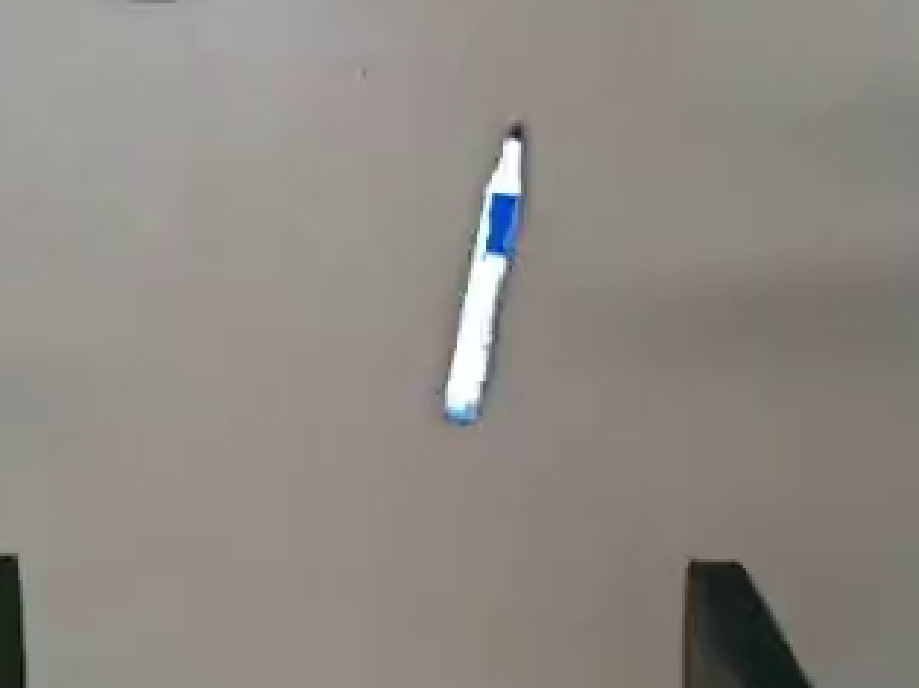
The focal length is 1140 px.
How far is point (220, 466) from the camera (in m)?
0.542
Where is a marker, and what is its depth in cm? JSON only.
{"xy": [496, 238], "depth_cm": 50.7}
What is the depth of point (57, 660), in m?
0.563
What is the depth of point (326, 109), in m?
0.516
